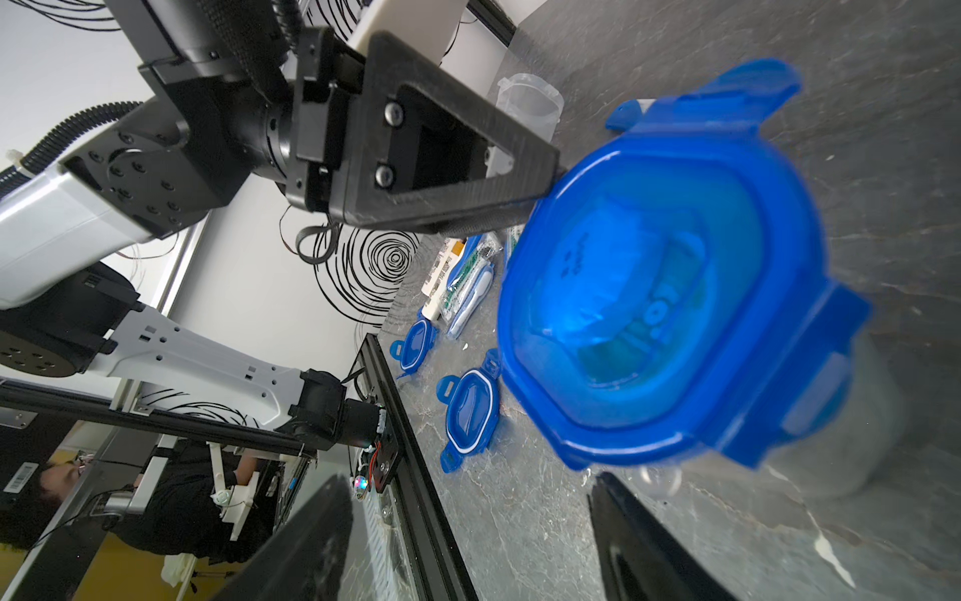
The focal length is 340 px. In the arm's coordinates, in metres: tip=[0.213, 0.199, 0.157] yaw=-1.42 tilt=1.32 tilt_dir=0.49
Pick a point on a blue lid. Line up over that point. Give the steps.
Blue lid: pixel (628, 239)
Spot straight below the gripper: (715, 539)
Offset right in the image ≈ 0.062 m (measured parallel to the ground, though from here the point appears left of the landing spot)
Offset up in the image ≈ 0.046 m
Image right, in the arm's axes = (cos(yaw), sin(yaw)) = (cos(-1.42), sin(-1.42)) = (0.150, -0.989)
Image up, in the arm's axes = (-sin(yaw), cos(yaw)) = (0.989, 0.150)
Move = offset right * image right + offset up * image up = 0.062 * (0.150, -0.989) + 0.046 * (0.989, 0.150) = (0.055, -0.054) m
Goal = tip + move = (0.213, 0.199) + (0.055, -0.054) = (0.268, 0.145) m
Length of the move = sqrt(0.055^2 + (-0.054)^2) = 0.077 m
Already lined up (within 0.02 m)? 0.077 >= 0.02, so no
